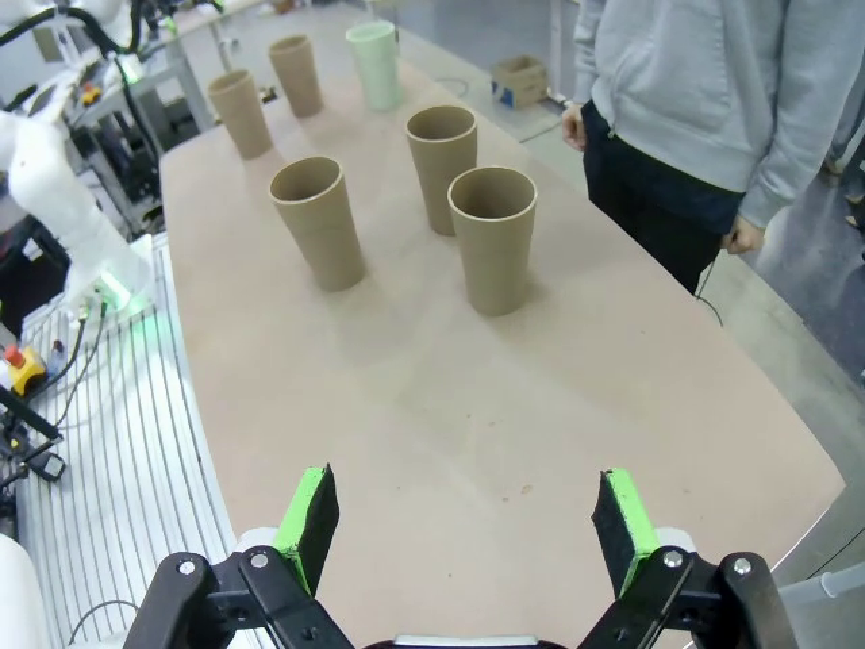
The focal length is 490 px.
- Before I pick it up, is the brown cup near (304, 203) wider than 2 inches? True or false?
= true
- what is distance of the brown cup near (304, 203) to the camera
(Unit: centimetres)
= 48.8
